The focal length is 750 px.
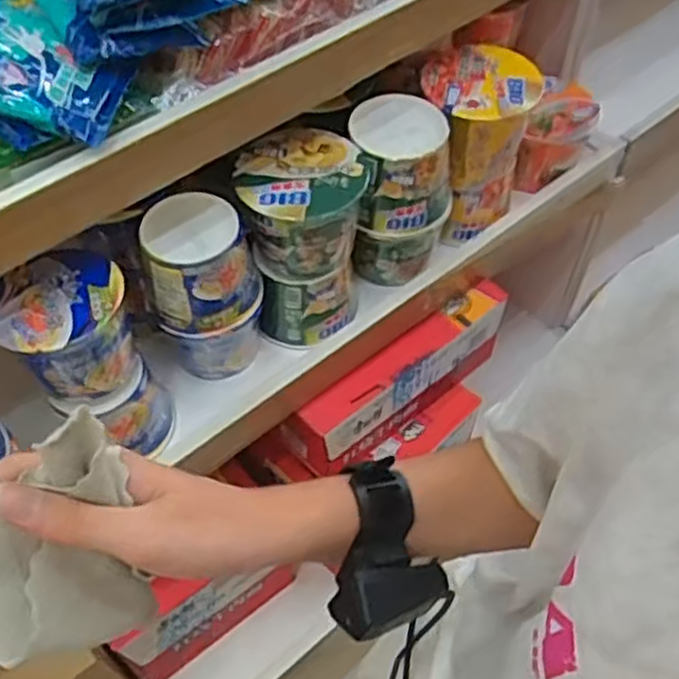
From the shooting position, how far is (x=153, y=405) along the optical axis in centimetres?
85.1

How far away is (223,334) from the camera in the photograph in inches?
33.06

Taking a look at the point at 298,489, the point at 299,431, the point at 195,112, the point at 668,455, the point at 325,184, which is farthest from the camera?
the point at 299,431

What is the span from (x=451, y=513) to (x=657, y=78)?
1.248 m

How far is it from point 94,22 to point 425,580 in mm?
558

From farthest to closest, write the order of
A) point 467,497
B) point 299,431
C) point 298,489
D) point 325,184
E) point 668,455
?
point 299,431, point 325,184, point 467,497, point 298,489, point 668,455

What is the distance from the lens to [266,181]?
0.816 meters

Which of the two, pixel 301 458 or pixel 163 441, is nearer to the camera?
pixel 163 441

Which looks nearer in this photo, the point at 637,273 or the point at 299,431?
the point at 637,273

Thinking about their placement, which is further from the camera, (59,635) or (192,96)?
(192,96)

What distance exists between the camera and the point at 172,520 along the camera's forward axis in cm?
35.5

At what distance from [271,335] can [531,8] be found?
22.52 inches

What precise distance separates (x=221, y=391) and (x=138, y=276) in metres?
0.169

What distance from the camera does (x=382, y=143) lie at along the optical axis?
0.891 meters

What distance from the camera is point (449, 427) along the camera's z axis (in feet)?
3.573

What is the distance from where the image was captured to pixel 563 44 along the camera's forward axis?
3.779 feet

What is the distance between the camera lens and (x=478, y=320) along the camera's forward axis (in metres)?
1.012

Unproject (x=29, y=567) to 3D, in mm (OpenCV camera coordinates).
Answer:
(-145, 107, 349)

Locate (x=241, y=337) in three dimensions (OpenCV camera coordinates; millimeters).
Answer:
(-118, -3, 904)

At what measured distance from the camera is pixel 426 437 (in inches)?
42.44

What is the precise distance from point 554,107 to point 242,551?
0.858 metres

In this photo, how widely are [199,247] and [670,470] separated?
603 mm

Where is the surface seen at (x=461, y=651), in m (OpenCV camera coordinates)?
(0.086, 0.218, 0.517)
